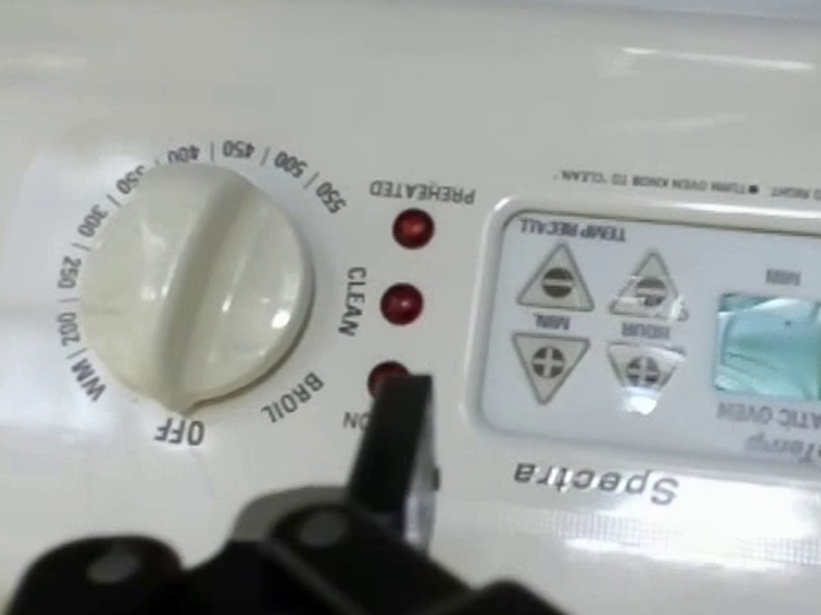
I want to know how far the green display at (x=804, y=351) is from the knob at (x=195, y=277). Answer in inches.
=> 5.0 in
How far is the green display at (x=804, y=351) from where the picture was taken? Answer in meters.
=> 0.243 m
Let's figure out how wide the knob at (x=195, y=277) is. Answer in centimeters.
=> 4.9 cm
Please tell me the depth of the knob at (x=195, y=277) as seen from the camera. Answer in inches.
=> 9.4 in
